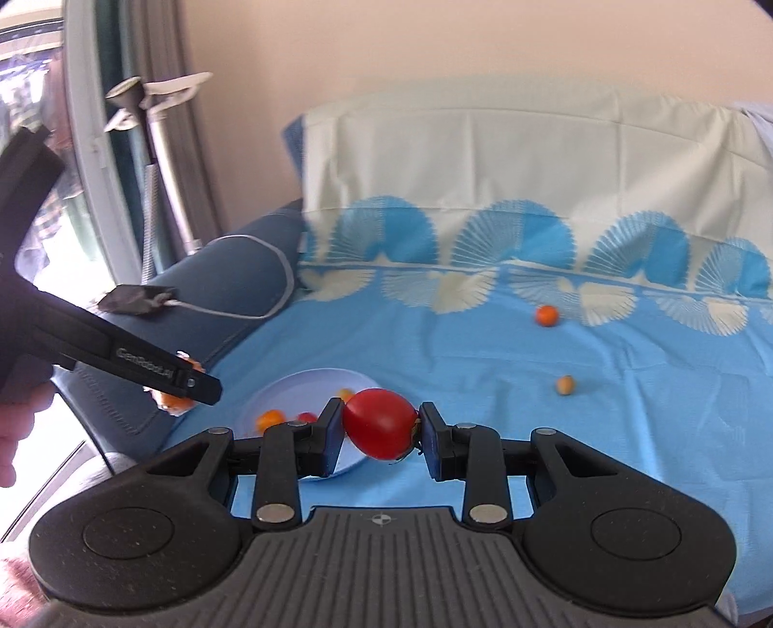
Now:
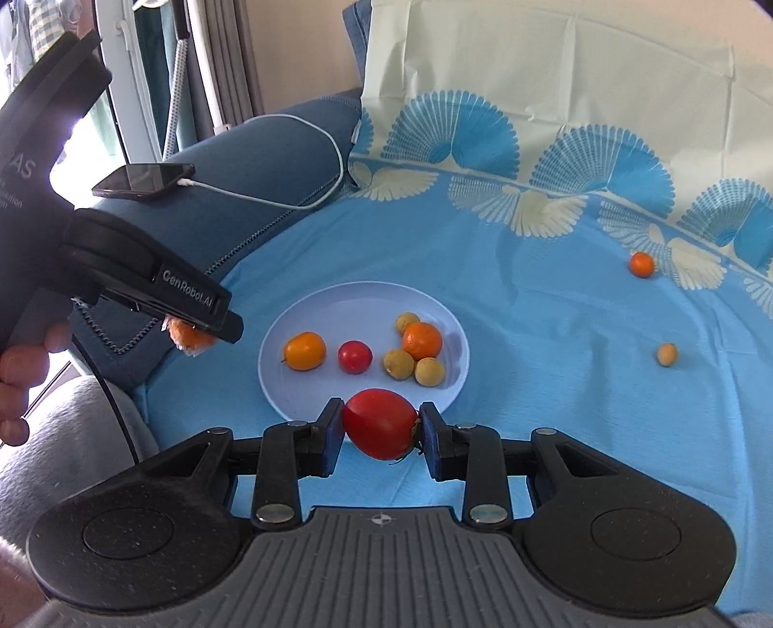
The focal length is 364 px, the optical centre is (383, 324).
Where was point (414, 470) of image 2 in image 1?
[352, 497]
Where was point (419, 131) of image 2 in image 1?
[354, 235]
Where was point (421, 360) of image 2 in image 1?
hidden
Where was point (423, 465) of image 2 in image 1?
[359, 493]
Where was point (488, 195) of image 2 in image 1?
[414, 283]
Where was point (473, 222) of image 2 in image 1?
[400, 308]
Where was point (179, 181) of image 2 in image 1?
[165, 303]
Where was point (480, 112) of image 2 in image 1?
[401, 212]
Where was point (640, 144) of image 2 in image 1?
[540, 208]
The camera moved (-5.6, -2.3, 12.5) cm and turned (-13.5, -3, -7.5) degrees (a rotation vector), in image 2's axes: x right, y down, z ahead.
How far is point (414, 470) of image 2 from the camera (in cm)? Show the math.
In image 1: (352, 497)
Lens distortion: too large to triangulate
Depth ≈ 27.1 cm
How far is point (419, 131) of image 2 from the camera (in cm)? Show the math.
In image 1: (354, 235)
Lens distortion: too large to triangulate
Depth ≈ 62.0 cm
